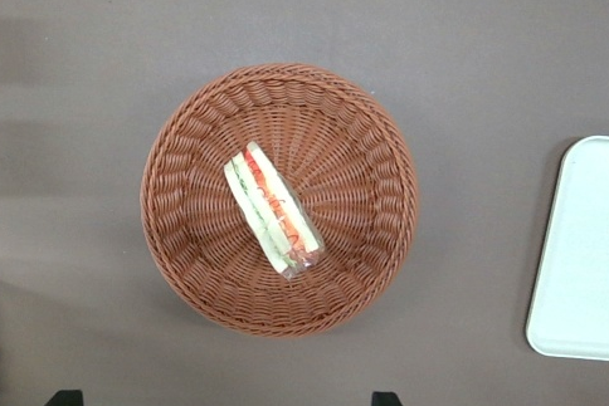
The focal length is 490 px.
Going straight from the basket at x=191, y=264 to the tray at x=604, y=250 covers 0.486 m.
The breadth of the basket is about 0.293 m.
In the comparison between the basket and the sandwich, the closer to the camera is the sandwich.
